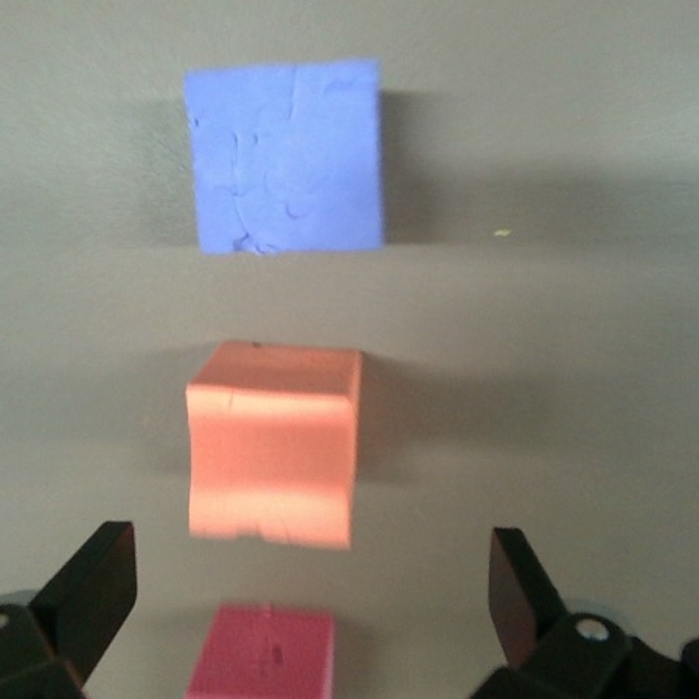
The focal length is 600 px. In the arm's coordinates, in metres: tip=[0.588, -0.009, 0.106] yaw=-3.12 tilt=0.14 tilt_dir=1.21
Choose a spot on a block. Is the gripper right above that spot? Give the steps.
Block: at (286, 135)
Spot straight below the gripper: (331, 466)
Offset right in the picture ≈ -0.010 m
Offset up in the picture ≈ 0.116 m
Picture right, in the arm's axes = (cos(yaw), sin(yaw)) = (cos(-3.12), sin(-3.12)) = (-1.000, -0.022)
Picture up, in the arm's axes = (-sin(yaw), cos(yaw)) = (0.022, -1.000)
Move = offset right · picture right + offset up · picture up = -0.010 · (-1.000, -0.022) + 0.116 · (0.022, -1.000) = (0.013, -0.116) m
Target = tip + move = (0.588, -0.009) + (0.013, -0.116) = (0.601, -0.125) m
Length of the move = √(0.013² + (-0.116)²) = 0.117 m
Lined up (within 0.02 m)? 0.117 ≥ 0.02, so no
